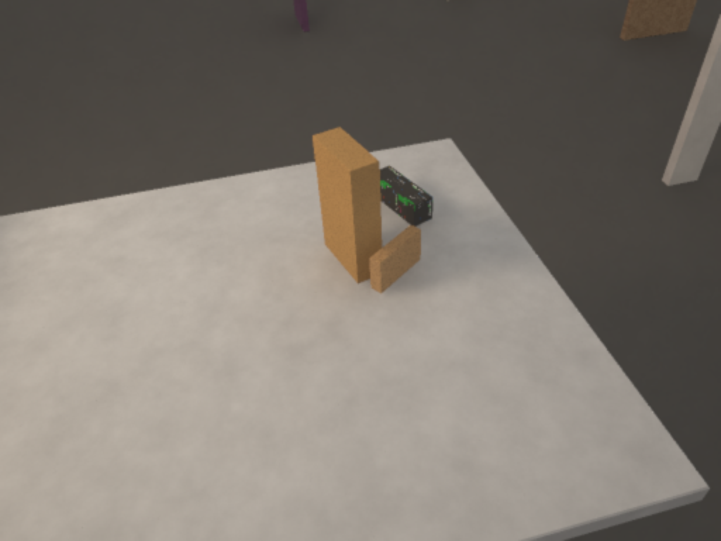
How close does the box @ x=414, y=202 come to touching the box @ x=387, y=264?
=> 6.8 cm
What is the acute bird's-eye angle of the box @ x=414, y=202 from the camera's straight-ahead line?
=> 31°
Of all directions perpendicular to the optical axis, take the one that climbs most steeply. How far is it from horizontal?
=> 48°
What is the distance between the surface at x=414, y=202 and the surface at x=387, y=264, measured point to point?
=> 15.7 cm
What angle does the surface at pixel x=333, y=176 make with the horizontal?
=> 90°
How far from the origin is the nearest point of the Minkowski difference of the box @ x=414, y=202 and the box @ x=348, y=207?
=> 9.8 cm
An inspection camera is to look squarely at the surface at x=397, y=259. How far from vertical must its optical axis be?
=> 89°
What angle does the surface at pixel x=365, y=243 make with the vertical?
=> 0°
